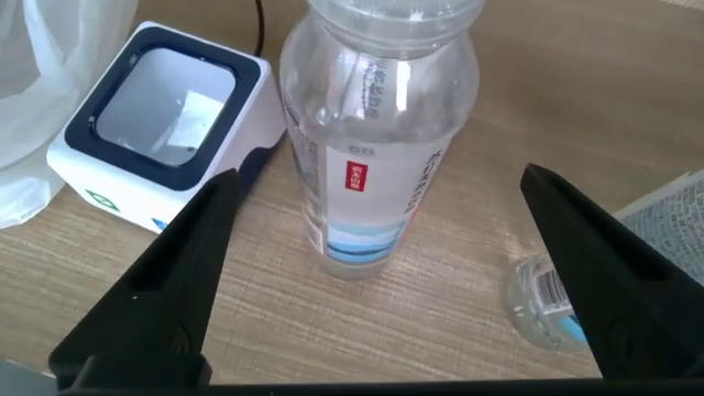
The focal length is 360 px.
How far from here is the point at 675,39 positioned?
1.073 feet

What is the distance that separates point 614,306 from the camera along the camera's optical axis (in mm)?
79

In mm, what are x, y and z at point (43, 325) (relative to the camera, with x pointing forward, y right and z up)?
(210, -181, -74)

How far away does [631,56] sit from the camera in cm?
31.6

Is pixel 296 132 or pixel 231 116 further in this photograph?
pixel 231 116

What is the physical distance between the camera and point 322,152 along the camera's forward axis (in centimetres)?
10.1

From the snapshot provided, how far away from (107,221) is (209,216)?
0.614ft

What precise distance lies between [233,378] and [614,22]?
0.427m

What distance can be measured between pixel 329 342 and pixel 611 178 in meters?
0.234

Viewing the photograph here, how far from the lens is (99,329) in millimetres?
68

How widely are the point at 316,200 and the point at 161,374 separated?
8.0cm

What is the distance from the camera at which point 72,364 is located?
0.062 m

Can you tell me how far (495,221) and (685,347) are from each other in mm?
189

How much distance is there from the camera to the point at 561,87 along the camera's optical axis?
29.9 centimetres

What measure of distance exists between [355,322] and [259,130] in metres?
0.133

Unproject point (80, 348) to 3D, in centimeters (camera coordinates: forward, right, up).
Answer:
(6.5, -4.9, -2.7)

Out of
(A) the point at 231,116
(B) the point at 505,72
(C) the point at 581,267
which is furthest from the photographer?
(B) the point at 505,72

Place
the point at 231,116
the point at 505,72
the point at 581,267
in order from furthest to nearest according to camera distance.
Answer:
1. the point at 505,72
2. the point at 231,116
3. the point at 581,267

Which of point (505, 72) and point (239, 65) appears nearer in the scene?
point (239, 65)

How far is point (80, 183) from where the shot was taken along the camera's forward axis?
20.8 cm

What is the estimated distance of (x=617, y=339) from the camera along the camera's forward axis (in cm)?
7.9

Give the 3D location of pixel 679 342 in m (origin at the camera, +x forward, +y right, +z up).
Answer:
(0.065, 0.059, -0.026)
